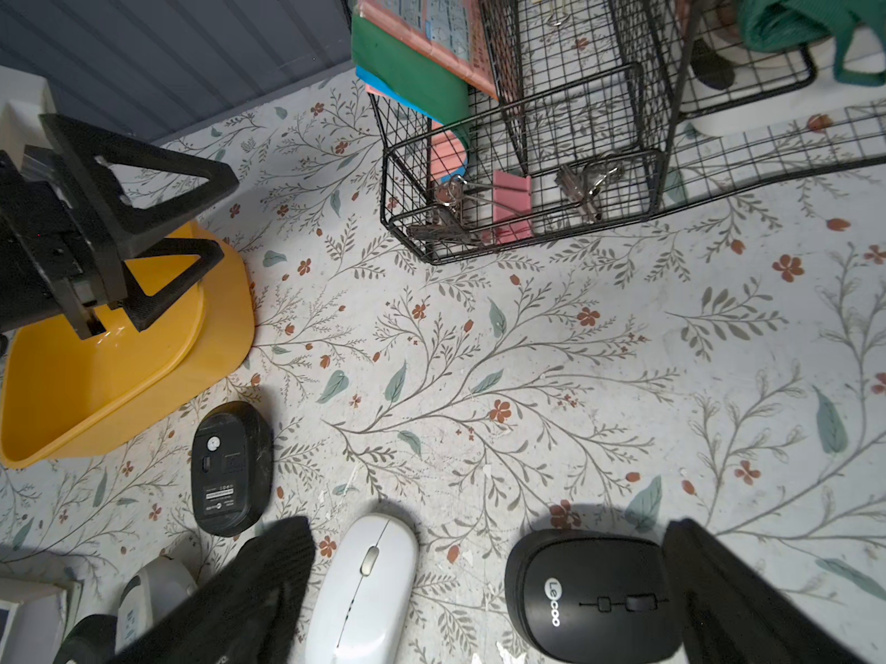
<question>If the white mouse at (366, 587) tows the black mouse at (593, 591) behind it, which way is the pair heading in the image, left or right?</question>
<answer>Left.</answer>
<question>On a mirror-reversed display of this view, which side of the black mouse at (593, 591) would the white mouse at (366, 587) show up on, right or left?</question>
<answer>Right.</answer>
